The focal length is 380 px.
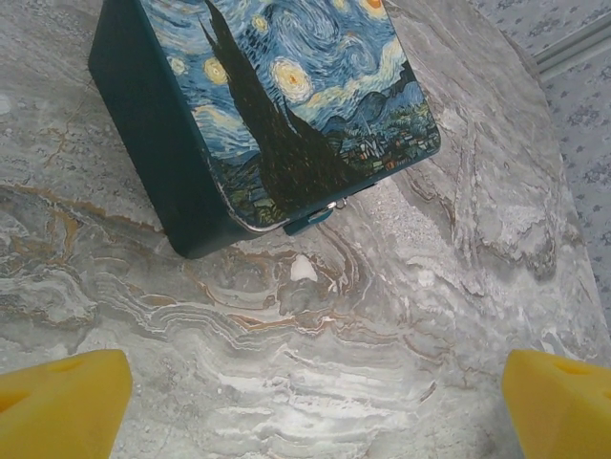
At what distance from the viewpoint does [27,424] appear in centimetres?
6.2

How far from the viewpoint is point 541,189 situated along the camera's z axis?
1.805 ft

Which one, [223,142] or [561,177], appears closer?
[223,142]

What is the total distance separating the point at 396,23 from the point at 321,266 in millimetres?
304

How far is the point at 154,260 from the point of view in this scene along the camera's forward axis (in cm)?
19.3

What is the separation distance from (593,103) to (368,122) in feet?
2.31

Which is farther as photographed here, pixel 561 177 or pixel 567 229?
pixel 561 177

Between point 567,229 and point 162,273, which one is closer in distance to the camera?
point 162,273

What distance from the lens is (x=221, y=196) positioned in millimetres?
141

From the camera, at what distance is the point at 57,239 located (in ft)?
0.55

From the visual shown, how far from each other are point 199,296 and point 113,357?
0.12 metres

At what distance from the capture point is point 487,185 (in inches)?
17.52

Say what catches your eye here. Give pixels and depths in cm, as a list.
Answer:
- starry-night box [286,96]: 17.4 cm

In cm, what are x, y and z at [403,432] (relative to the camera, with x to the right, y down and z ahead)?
(6.7, 14.6, 26.7)

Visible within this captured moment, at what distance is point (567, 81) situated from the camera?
719mm

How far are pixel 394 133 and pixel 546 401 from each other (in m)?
0.17

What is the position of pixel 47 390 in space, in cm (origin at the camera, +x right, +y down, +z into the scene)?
(-4.9, 3.0, 6.9)

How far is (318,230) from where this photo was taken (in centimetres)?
26.6
